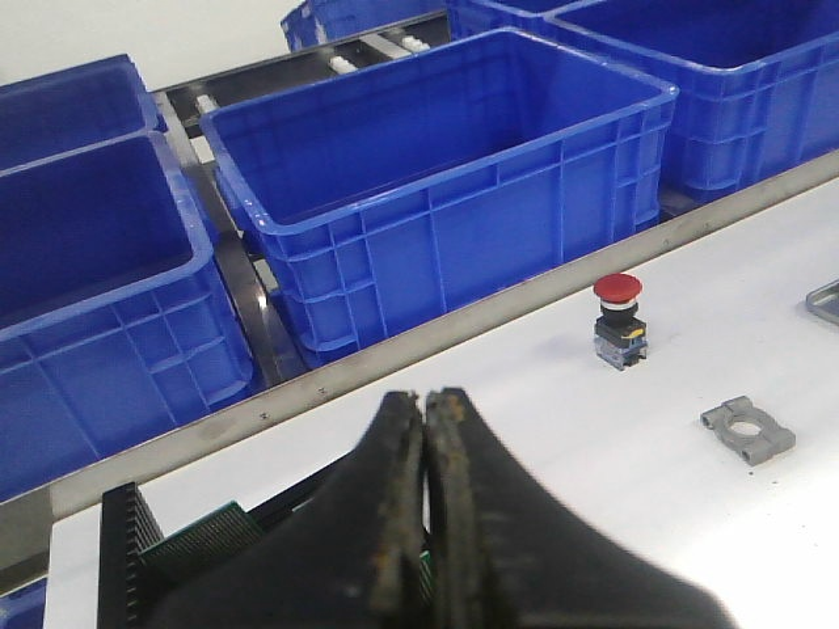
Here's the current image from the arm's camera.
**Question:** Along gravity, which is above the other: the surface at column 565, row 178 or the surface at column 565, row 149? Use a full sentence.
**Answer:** Of the surface at column 565, row 178 and the surface at column 565, row 149, the surface at column 565, row 149 is higher.

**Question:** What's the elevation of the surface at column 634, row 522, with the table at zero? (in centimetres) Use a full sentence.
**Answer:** The surface at column 634, row 522 is 0.0 cm above the table.

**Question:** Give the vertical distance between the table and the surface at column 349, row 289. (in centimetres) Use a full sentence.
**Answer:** The surface at column 349, row 289 is 10.3 cm above the table.

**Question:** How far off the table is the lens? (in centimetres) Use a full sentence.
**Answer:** The lens's height over the table is 36.9 cm.

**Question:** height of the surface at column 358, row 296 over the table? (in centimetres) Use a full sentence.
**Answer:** The surface at column 358, row 296 is 9.1 cm above the table.

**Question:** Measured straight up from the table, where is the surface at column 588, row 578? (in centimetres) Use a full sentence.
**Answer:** Relative to the table, the height of the surface at column 588, row 578 is 31.3 cm.

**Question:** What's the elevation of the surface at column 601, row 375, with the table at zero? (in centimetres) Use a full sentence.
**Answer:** Measured up from the table, the surface at column 601, row 375 is at 0.0 cm.

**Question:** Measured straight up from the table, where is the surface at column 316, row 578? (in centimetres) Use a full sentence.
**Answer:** Measured up from the table, the surface at column 316, row 578 is at 31.8 cm.

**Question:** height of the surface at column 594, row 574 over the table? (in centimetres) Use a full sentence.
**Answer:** The surface at column 594, row 574 is 31.2 cm above the table.

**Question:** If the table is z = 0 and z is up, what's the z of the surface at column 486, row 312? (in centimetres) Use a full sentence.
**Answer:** Relative to the table, the height of the surface at column 486, row 312 is 2.0 cm.

